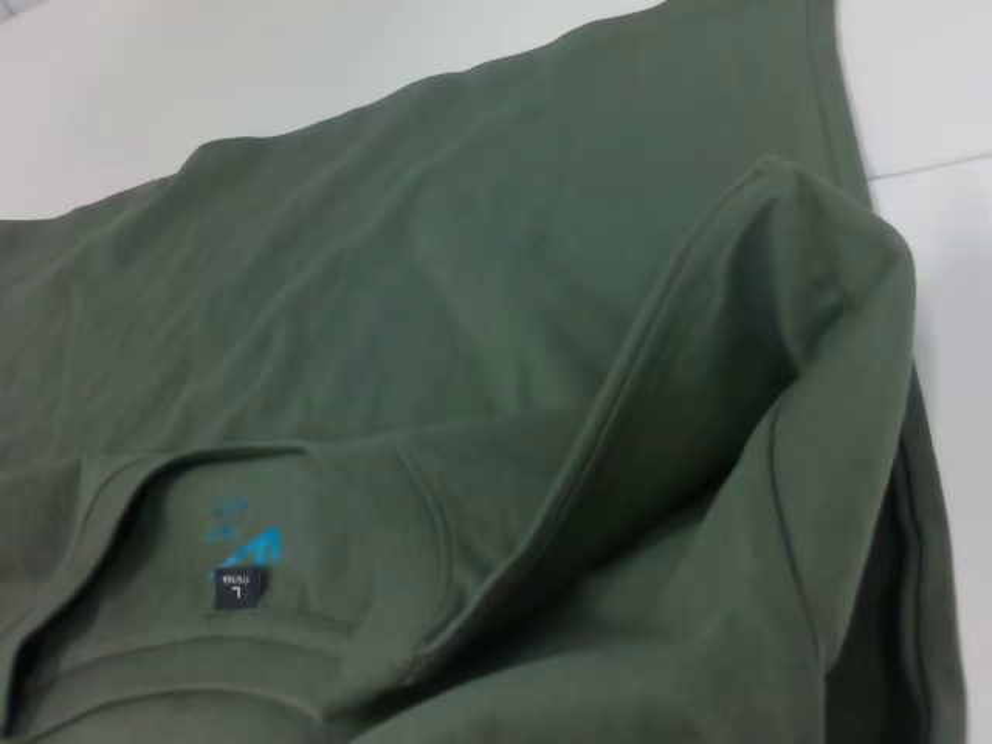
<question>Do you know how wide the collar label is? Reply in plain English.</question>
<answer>Approximately 0.014 m.</answer>
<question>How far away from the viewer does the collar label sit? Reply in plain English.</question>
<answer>0.321 m, roughly.</answer>
